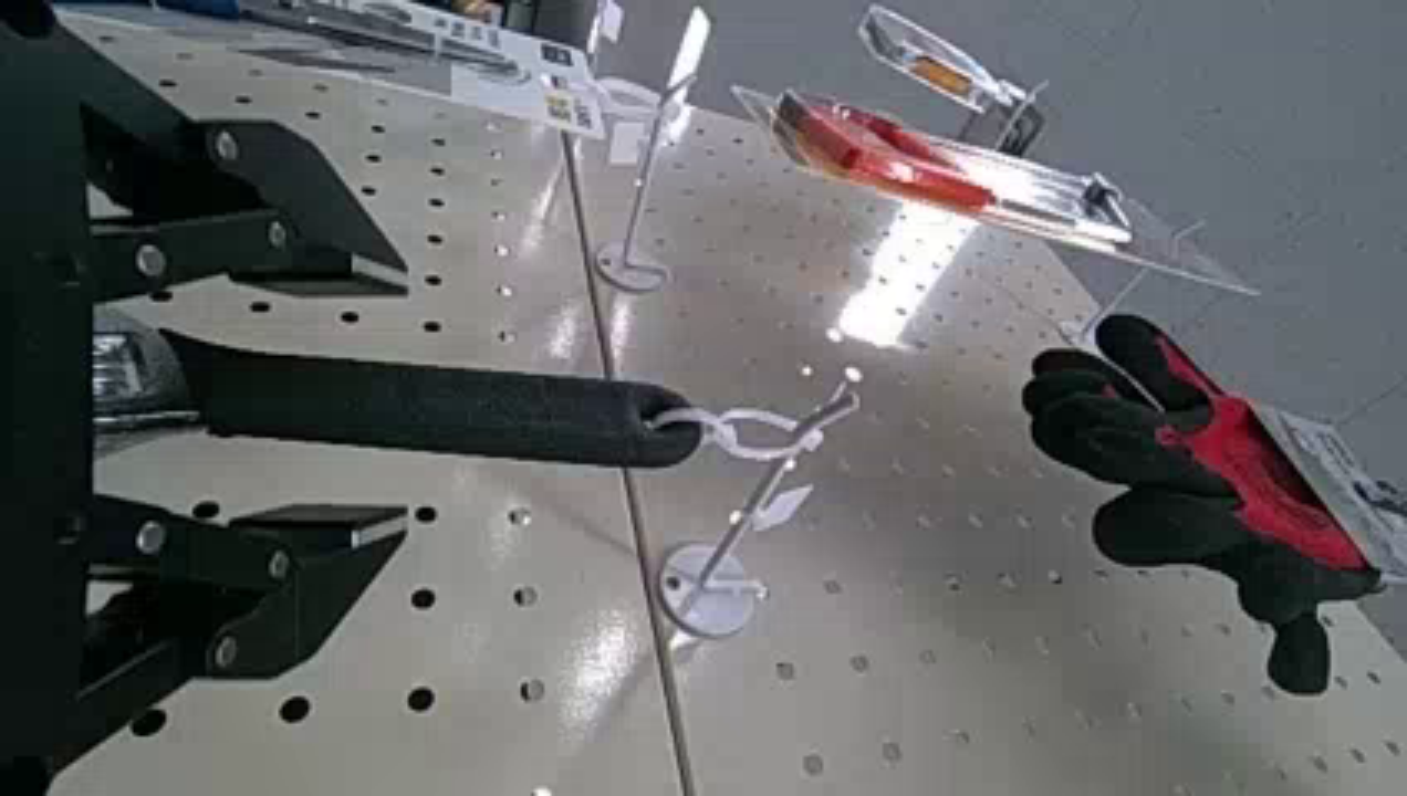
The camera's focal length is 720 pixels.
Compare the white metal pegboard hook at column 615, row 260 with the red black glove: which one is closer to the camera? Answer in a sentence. Depth-wise, of the white metal pegboard hook at column 615, row 260 and the red black glove, the nearer is the red black glove.
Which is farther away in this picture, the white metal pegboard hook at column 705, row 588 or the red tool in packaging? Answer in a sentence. Of the white metal pegboard hook at column 705, row 588 and the red tool in packaging, the more distant from the viewpoint is the red tool in packaging.
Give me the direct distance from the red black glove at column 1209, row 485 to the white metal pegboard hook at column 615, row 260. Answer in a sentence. The direct distance between the red black glove at column 1209, row 485 and the white metal pegboard hook at column 615, row 260 works out to 25.6 cm.
